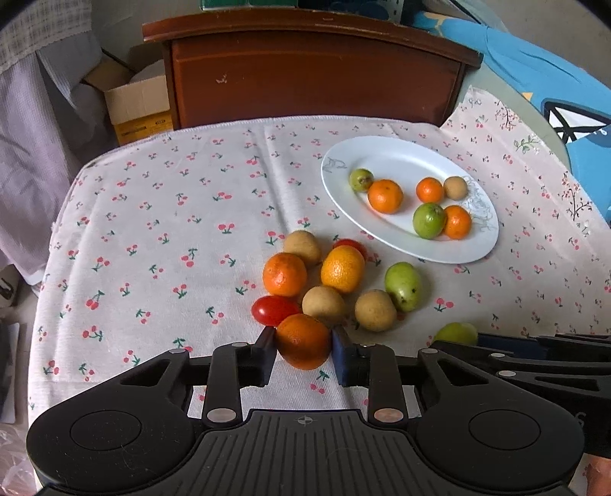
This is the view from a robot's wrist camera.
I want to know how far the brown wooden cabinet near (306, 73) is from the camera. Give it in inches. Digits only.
12.4
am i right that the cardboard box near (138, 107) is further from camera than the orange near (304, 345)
Yes.
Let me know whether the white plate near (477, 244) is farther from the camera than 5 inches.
Yes.
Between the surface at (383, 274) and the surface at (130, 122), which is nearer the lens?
surface at (383, 274)
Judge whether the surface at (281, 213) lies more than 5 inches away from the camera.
Yes.
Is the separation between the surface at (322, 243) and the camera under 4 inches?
No.
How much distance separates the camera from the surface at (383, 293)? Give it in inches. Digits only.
7.2
